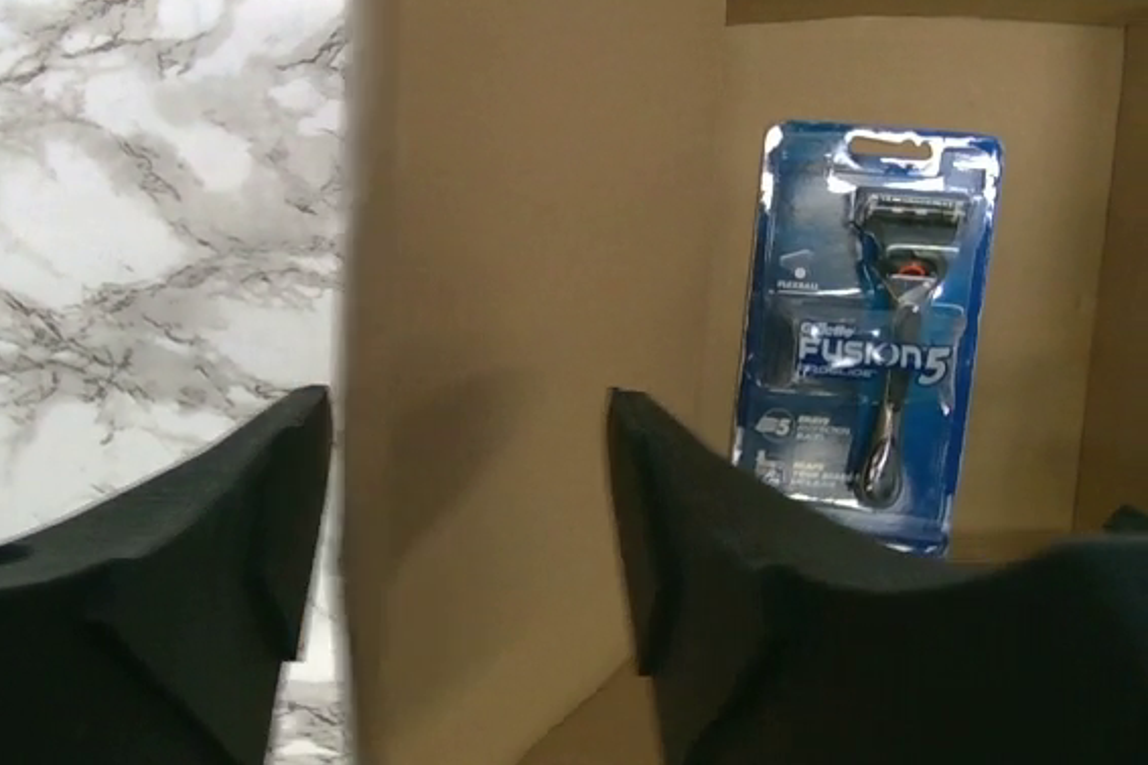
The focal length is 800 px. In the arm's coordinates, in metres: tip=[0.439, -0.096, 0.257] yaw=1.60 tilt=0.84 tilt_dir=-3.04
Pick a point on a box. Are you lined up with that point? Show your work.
Box: pixel (583, 39)
Spot straight below the gripper: (492, 379)
Error right in the image ≈ 0.023 m
Error up in the image ≈ 0.090 m
Image right, in the arm's axes = (cos(yaw), sin(yaw)) = (cos(1.60), sin(1.60)) = (-0.029, 1.000)
Image up, in the arm's axes = (-sin(yaw), cos(yaw)) = (-1.000, -0.029)
Move = error right × image right + error up × image up = 0.023 × (-0.029, 1.000) + 0.090 × (-1.000, -0.029) = (-0.091, 0.020) m
Target = tip + move = (0.439, -0.096) + (-0.091, 0.020) = (0.348, -0.076) m
Length of the move = √((-0.091)² + 0.020²) = 0.093 m
Lined up (within 0.02 m)? 0.093 ≥ 0.02, so no
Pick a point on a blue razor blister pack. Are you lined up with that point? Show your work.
Blue razor blister pack: pixel (875, 222)
Spot straight below the gripper: (492, 379)
Error right in the image ≈ 0.158 m
Error up in the image ≈ 0.050 m
Image right, in the arm's axes = (cos(yaw), sin(yaw)) = (cos(1.60), sin(1.60)) = (-0.029, 1.000)
Image up, in the arm's axes = (-sin(yaw), cos(yaw)) = (-1.000, -0.029)
Move = error right × image right + error up × image up = 0.158 × (-0.029, 1.000) + 0.050 × (-1.000, -0.029) = (-0.055, 0.157) m
Target = tip + move = (0.439, -0.096) + (-0.055, 0.157) = (0.384, 0.061) m
Length of the move = √((-0.055)² + 0.157²) = 0.166 m
Lined up (within 0.02 m)? 0.166 ≥ 0.02, so no
